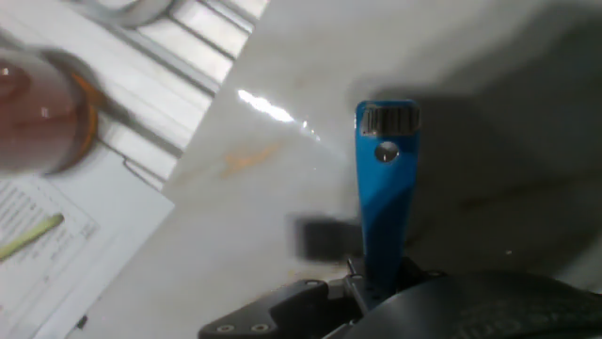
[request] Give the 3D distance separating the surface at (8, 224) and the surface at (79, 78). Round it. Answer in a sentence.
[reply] The distance is about 0.11 metres.
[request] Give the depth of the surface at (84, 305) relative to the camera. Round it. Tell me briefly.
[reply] Maybe 0.28 metres.
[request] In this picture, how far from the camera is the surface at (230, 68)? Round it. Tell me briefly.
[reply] Somewhere near 0.26 metres.
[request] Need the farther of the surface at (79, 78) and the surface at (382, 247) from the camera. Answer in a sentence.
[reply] The more distant is the surface at (79, 78).
